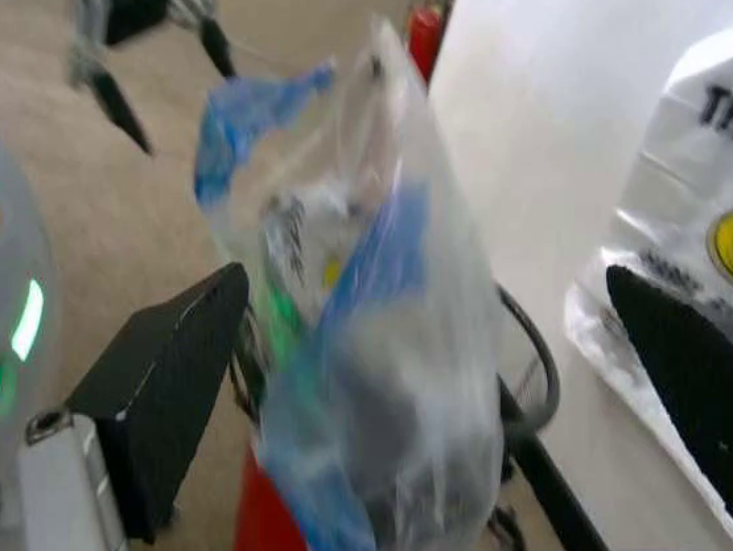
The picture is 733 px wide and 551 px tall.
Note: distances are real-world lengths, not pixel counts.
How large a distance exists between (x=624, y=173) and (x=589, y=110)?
4.14 inches

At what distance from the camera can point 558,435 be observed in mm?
625

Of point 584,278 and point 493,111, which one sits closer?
point 584,278

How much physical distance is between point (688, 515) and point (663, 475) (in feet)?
0.12

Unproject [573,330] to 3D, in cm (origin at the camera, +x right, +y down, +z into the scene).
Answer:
(28.4, 5.7, 57.4)

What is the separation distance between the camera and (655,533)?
1.594 ft

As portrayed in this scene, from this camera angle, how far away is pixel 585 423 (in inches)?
23.02

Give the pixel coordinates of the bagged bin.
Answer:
(357, 345)

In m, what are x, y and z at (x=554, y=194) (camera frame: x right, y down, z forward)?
(0.303, -0.097, 0.676)

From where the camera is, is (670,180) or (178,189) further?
(178,189)

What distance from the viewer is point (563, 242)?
65.1 centimetres

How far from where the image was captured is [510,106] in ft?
2.61

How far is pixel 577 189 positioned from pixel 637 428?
269 mm

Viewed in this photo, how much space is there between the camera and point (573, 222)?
636 mm

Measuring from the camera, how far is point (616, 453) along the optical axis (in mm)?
540

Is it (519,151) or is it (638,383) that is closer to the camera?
(638,383)

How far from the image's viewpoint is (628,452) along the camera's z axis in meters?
0.53

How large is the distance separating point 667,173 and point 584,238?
14.4 centimetres
